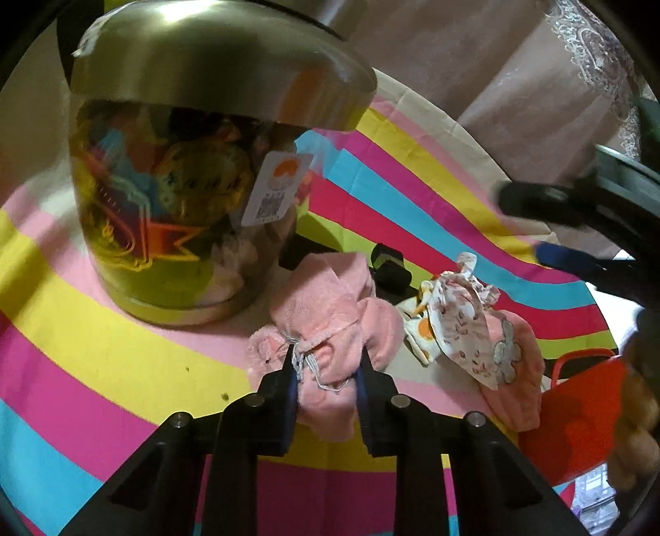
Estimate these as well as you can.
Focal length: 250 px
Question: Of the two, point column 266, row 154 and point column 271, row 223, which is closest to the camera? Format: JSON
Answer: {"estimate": "point column 266, row 154"}

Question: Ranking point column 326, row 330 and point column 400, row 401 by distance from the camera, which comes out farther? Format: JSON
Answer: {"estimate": "point column 326, row 330"}

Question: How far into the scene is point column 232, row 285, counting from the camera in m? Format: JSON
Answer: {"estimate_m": 0.116}

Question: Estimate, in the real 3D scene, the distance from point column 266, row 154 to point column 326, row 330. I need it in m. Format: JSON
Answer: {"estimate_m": 0.069}

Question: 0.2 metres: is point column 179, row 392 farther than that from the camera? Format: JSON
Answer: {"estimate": false}

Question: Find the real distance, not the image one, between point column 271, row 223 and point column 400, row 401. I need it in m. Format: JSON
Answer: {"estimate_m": 0.079}

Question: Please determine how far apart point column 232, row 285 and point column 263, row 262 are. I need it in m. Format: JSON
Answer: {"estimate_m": 0.019}

